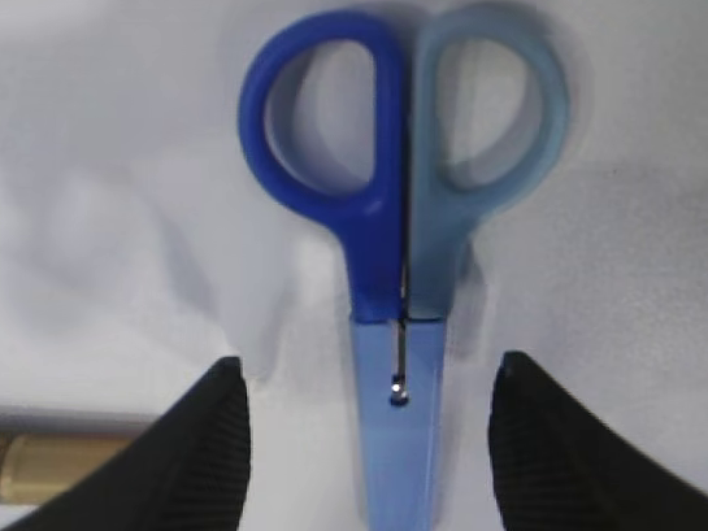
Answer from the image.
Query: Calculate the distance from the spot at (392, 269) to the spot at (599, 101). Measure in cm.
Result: 4.5
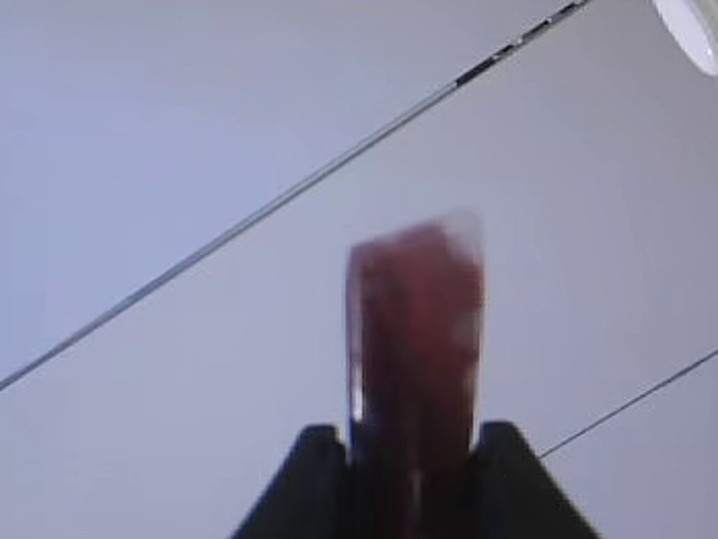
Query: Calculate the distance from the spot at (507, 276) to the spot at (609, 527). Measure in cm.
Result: 30.6
